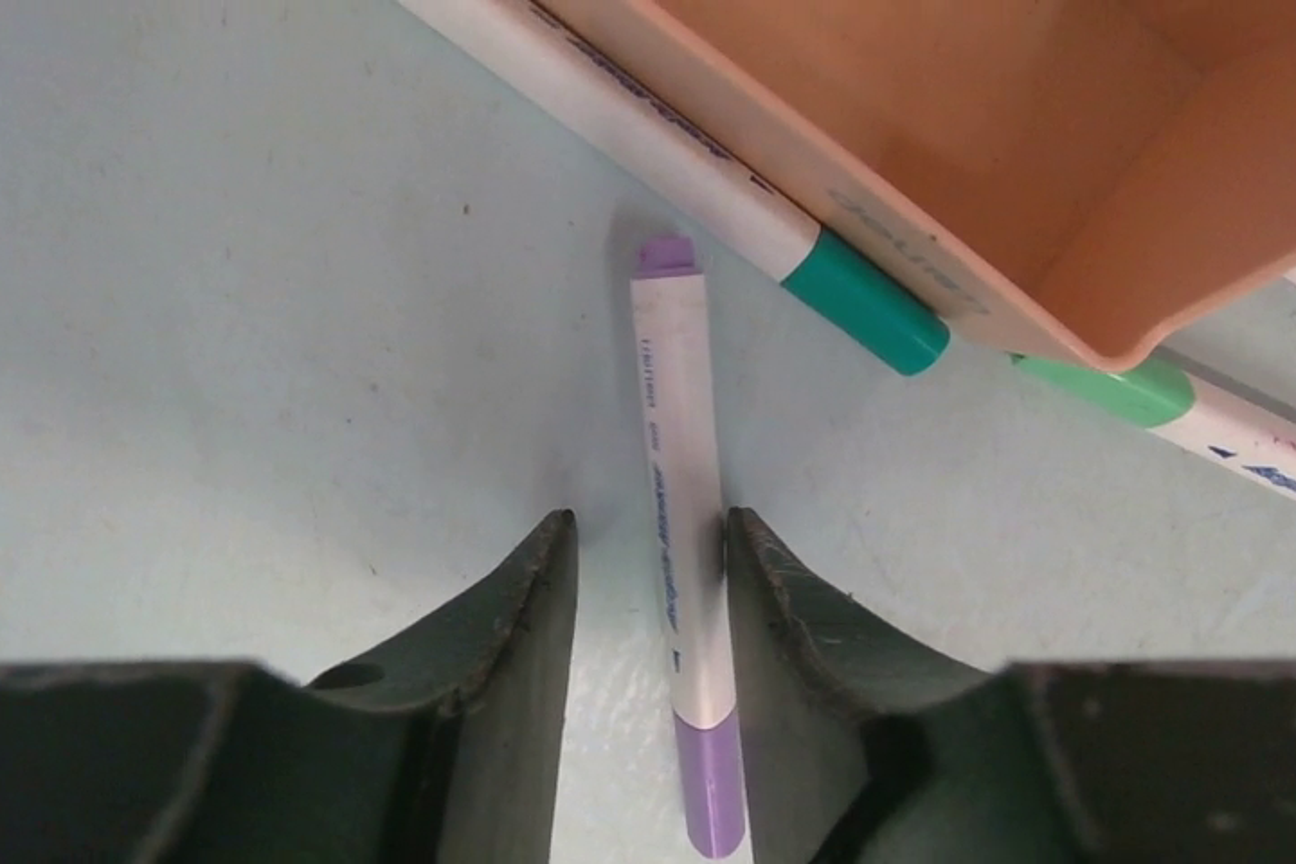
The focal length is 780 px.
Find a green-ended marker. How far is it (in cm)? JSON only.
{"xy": [1273, 450], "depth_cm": 14.1}
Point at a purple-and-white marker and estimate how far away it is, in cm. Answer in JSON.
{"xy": [668, 288], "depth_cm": 13.2}
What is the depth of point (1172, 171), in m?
0.125
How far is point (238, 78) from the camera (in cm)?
13.4
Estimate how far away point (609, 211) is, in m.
0.140
